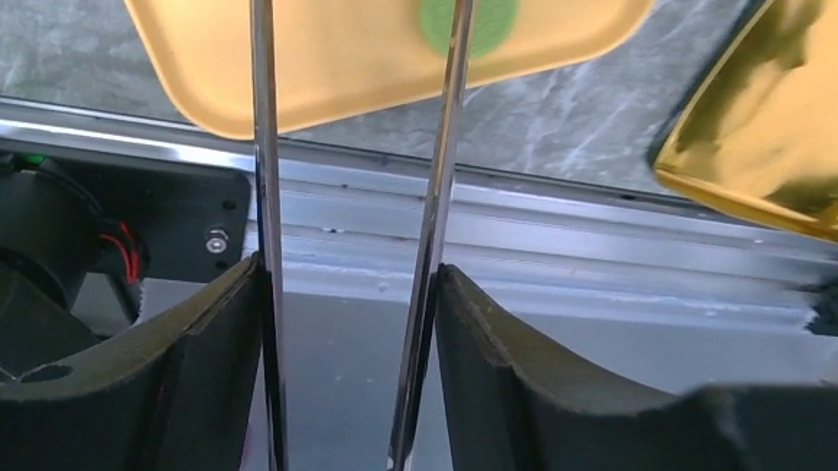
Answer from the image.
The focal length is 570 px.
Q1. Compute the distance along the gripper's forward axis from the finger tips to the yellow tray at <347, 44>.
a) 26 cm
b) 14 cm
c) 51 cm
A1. b

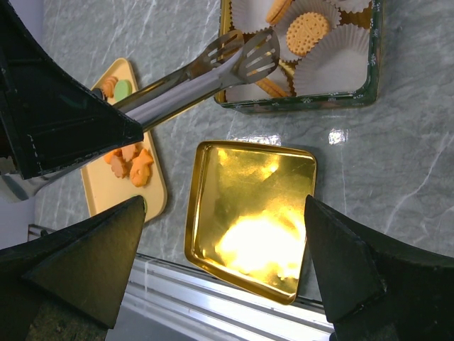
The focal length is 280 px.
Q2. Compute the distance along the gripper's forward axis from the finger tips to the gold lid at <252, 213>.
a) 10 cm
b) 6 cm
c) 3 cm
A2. a

